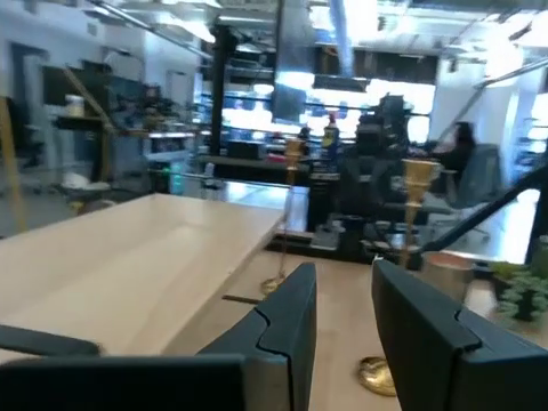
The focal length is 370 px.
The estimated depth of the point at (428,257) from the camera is 22 inches.
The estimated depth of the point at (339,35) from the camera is 155 inches.
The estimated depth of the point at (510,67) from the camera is 146 inches.
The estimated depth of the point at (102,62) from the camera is 174 inches.
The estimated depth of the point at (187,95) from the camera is 184 inches.
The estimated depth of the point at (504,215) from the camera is 28 inches.
